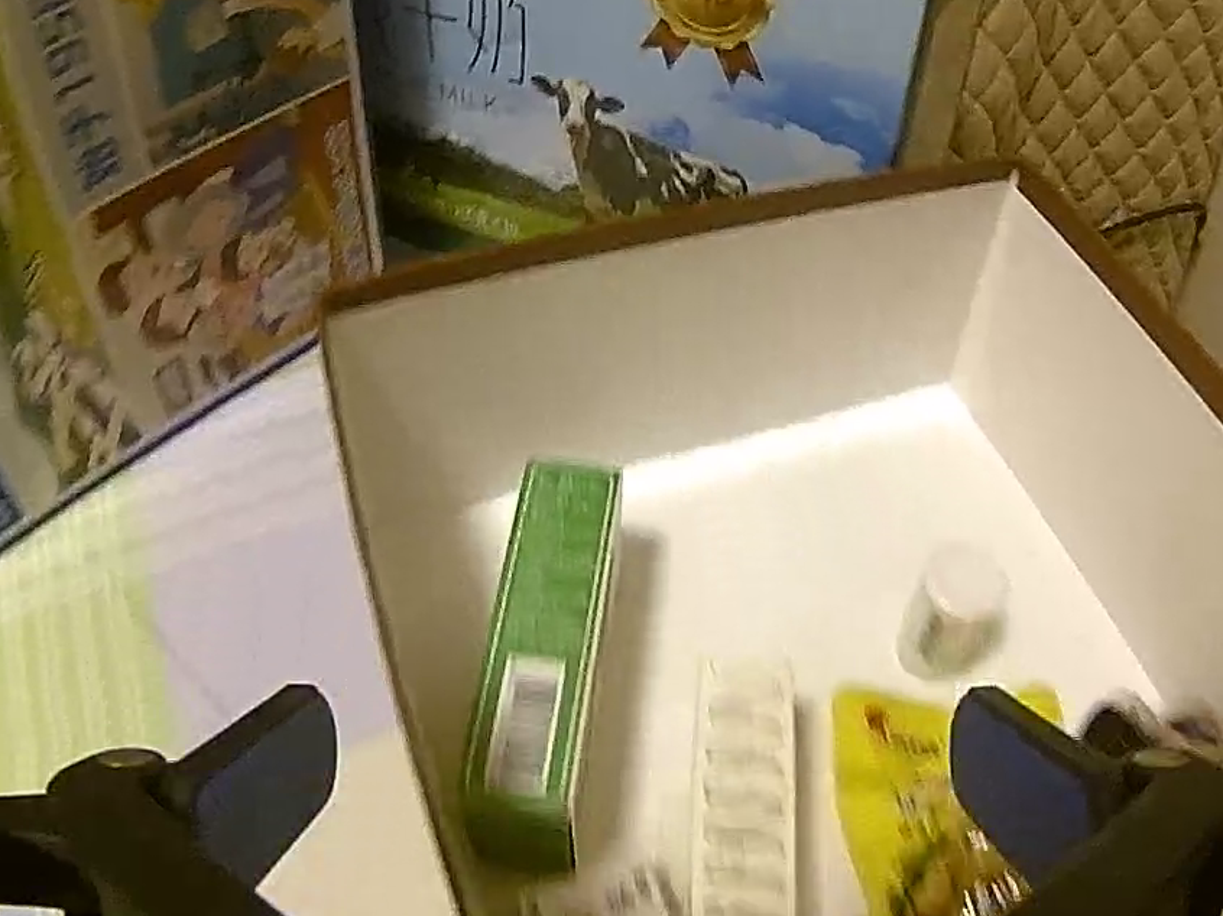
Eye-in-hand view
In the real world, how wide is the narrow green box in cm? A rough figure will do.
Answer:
3 centimetres
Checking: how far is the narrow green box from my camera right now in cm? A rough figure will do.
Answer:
28 centimetres
